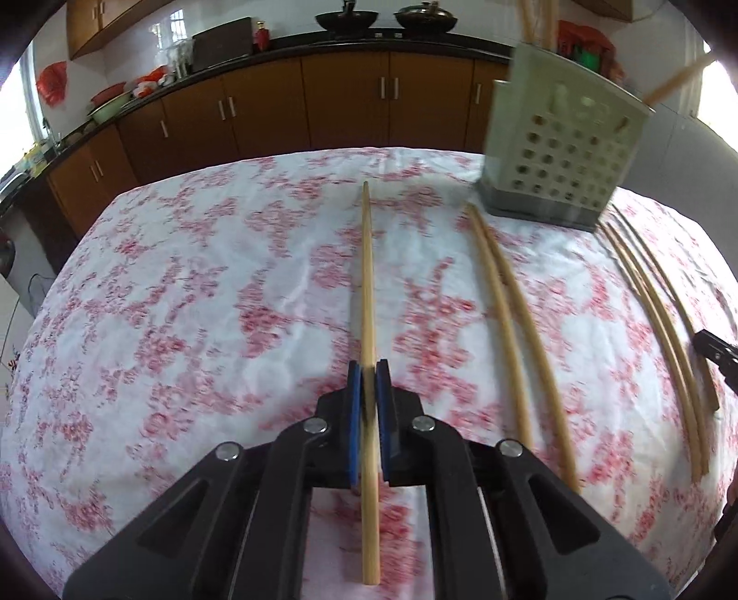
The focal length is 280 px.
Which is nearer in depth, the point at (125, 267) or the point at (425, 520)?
the point at (425, 520)
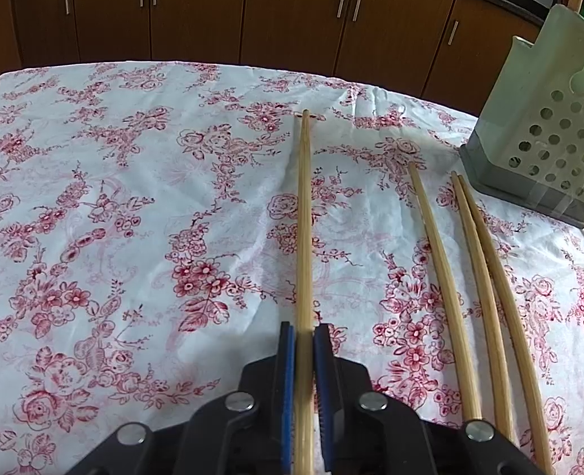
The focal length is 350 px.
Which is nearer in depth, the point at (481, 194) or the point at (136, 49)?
the point at (481, 194)
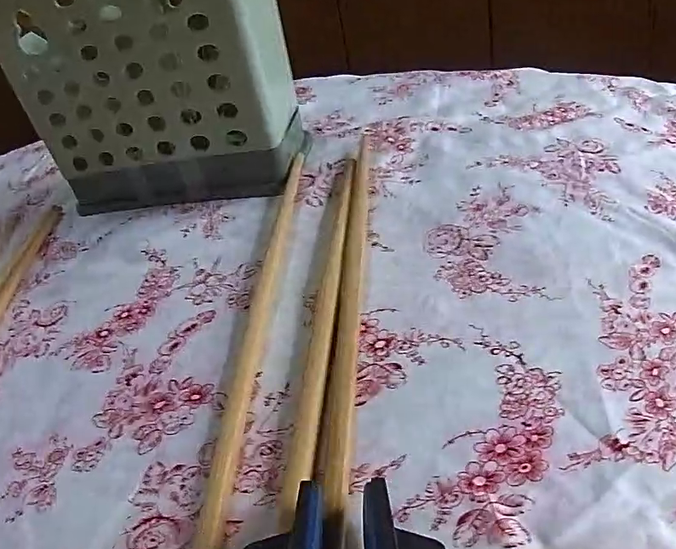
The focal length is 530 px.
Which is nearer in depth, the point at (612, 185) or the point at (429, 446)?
the point at (429, 446)
